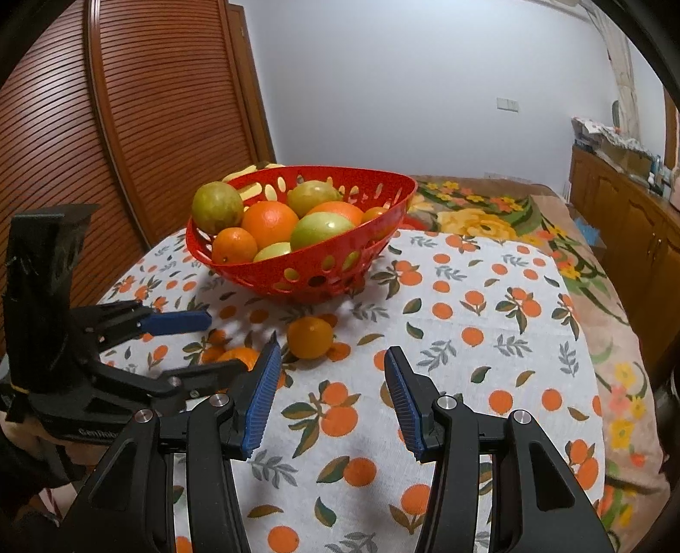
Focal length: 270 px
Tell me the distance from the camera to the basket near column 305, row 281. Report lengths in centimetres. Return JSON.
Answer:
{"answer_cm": 19.7}
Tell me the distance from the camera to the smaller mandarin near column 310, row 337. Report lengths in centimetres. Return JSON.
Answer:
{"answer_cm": 20.1}
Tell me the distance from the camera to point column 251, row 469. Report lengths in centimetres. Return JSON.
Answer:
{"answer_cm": 14.3}
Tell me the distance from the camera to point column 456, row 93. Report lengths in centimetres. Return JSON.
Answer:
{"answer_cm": 143.6}
